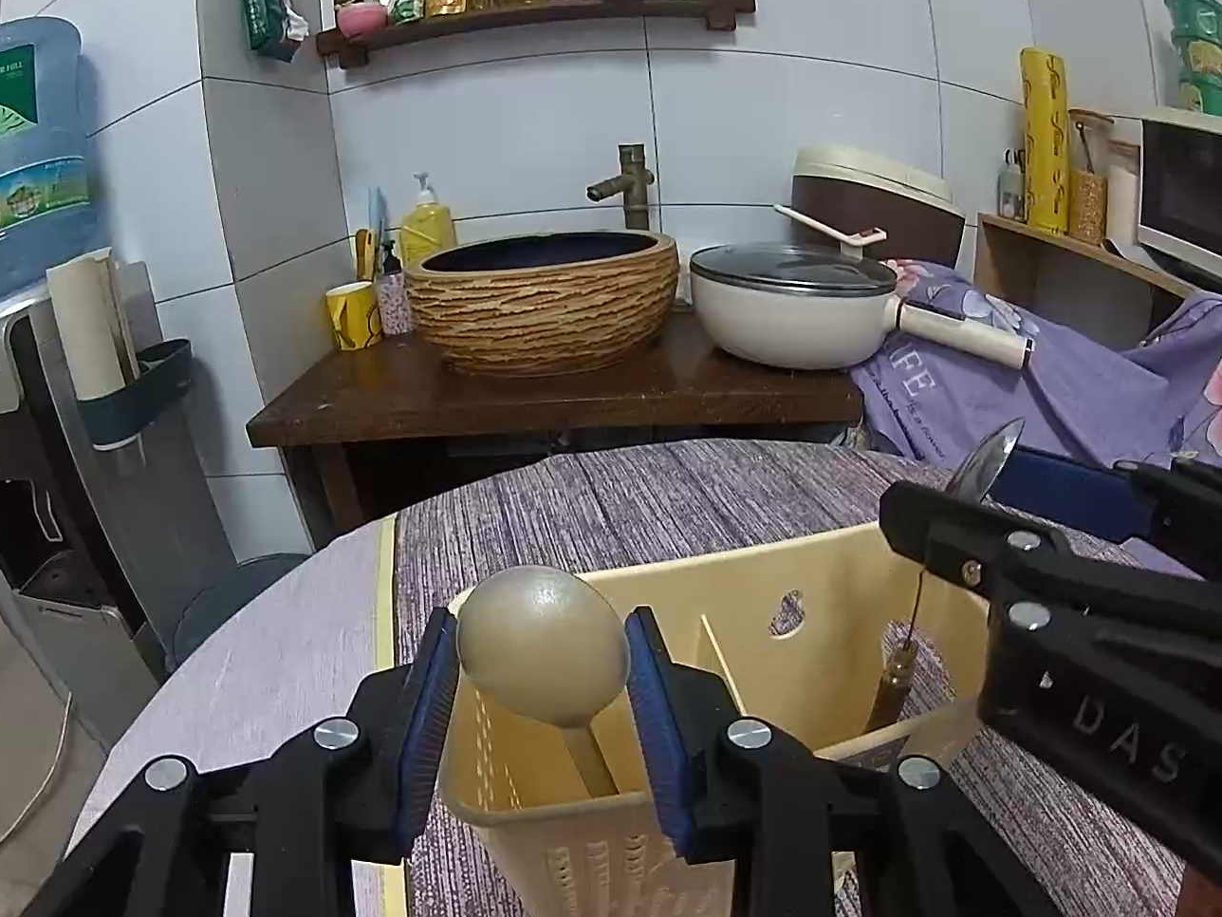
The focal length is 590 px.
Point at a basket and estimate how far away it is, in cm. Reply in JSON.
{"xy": [595, 872], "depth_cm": 11.9}
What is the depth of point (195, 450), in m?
0.828
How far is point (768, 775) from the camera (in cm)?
6.9
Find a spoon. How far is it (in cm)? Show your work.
Location: (542, 645)
Opposite edges: (522, 715), (617, 614)
Span in pixels = √((617 - 522)² + (715 - 614)²) = 139 px
Physical span ≈ 2.9 cm
Distance from the camera = focal length · physical span / span in pixels = 590 · 2.9 / 139 = 12.3 cm
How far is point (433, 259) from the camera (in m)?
0.829
